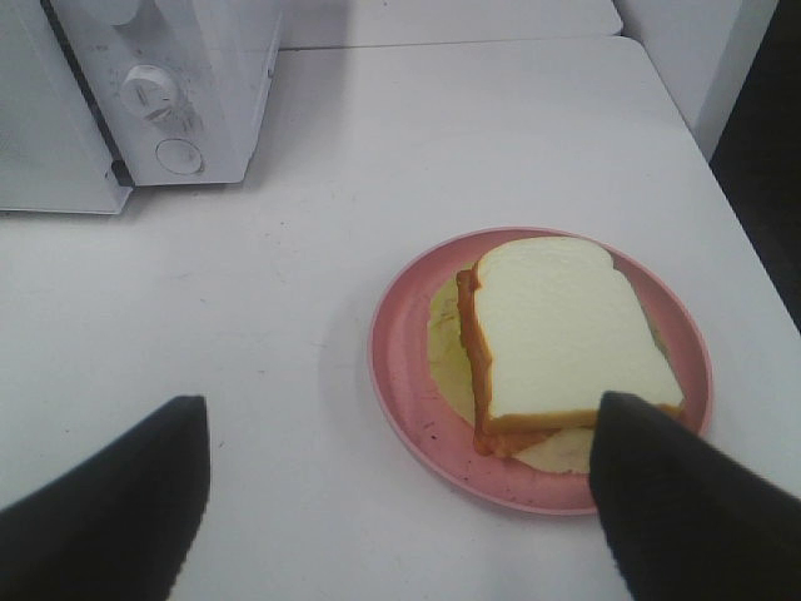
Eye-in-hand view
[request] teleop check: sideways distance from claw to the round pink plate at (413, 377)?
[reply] 1.4 centimetres to the right.
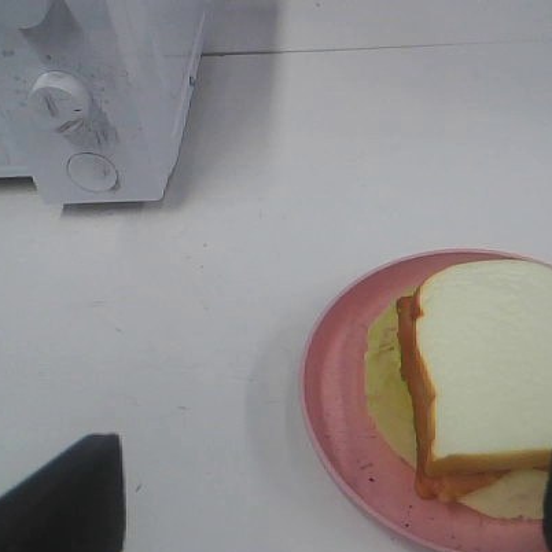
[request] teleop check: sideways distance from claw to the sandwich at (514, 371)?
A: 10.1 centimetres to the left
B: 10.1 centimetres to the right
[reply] B: 10.1 centimetres to the right
